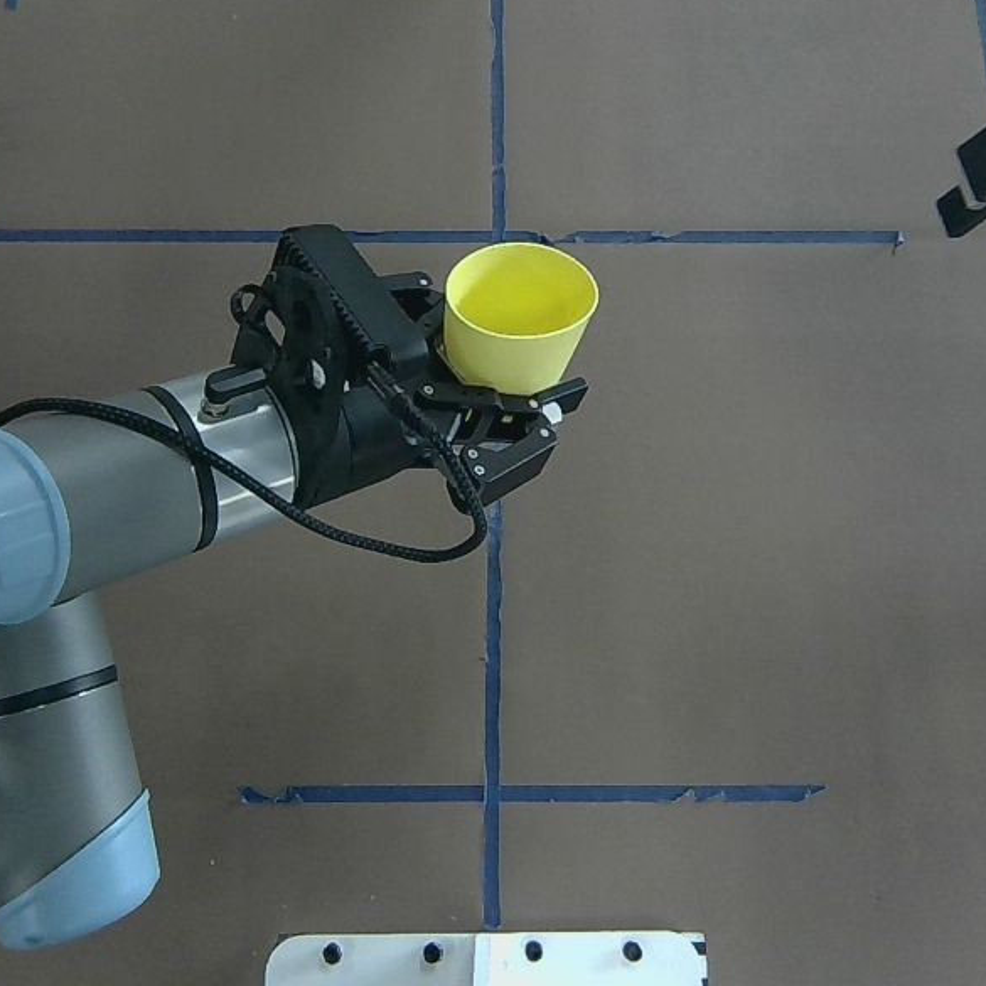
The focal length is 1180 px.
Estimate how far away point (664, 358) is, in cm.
86.3
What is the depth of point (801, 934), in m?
0.730
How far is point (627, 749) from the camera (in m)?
0.766
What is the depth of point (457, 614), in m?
0.795
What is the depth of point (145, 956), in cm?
71.9
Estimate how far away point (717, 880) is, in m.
0.737
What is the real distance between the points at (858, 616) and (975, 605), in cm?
8.0
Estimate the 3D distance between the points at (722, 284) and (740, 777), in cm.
35.3
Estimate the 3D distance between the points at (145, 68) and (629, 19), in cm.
39.5
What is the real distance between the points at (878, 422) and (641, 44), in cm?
36.2
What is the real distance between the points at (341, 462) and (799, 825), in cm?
42.0
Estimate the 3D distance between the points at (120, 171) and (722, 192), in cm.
46.7
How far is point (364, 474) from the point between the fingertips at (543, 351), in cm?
14.6
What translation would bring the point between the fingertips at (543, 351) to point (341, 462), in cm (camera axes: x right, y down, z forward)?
-9.4, 5.3, -11.9
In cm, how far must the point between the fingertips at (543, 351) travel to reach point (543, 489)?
19.8
